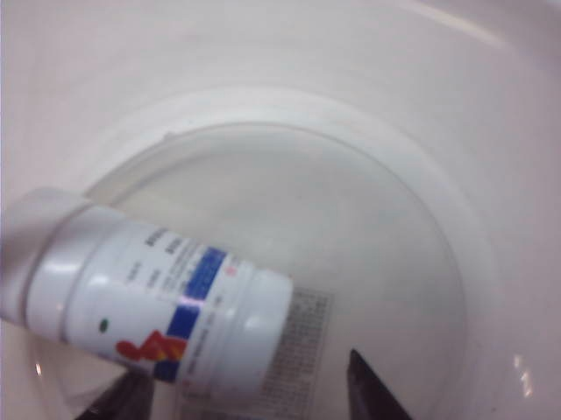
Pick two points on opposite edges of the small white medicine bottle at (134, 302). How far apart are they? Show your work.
Actual size ≈ 2.9 cm
Edge pixels: (112, 362), (163, 228)
Apparent size = √((163 - 112)² + (362 - 228)²) = 143 px
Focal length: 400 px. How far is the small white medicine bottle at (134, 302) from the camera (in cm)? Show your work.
Distance from the camera = focal length · actual size / apparent size = 400 · 2.9 / 143 = 8.1 cm
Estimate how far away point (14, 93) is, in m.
0.111
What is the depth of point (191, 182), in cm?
11.6
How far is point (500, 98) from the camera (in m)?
0.119
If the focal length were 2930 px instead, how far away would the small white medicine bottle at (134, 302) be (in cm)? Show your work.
Distance from the camera = focal length · actual size / apparent size = 2930 · 2.9 / 143 = 59.4 cm
